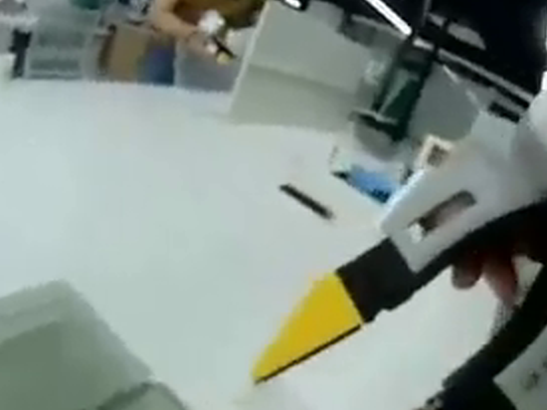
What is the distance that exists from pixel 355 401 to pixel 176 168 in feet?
1.614

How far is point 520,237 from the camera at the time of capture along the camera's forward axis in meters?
0.157

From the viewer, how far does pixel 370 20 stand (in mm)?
5187

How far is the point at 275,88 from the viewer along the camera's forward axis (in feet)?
4.221

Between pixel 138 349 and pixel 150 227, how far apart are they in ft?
0.680

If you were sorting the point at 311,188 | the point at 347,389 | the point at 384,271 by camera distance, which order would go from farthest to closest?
the point at 311,188, the point at 347,389, the point at 384,271

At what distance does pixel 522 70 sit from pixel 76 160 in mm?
5512

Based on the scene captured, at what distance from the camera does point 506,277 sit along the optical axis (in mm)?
163

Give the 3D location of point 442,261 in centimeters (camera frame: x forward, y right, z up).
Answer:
(13.7, 5.8, -1.8)

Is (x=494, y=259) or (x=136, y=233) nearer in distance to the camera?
(x=494, y=259)

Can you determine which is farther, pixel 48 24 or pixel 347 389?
pixel 48 24

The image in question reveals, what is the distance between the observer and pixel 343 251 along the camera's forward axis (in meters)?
0.652

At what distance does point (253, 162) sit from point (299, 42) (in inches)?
22.50

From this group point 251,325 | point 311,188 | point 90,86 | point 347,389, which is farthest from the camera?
point 90,86

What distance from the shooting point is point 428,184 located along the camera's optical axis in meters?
0.144

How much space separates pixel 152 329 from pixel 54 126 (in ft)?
1.768

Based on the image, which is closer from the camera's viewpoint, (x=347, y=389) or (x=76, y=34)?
(x=347, y=389)

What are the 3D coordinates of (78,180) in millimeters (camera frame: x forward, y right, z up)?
(547, -268, 45)

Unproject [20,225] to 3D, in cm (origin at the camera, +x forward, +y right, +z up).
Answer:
(40.6, -27.5, -1.0)

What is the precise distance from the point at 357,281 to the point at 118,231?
386mm

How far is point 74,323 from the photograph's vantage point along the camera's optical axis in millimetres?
281

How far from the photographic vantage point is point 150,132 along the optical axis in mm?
845

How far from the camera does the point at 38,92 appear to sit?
890 mm
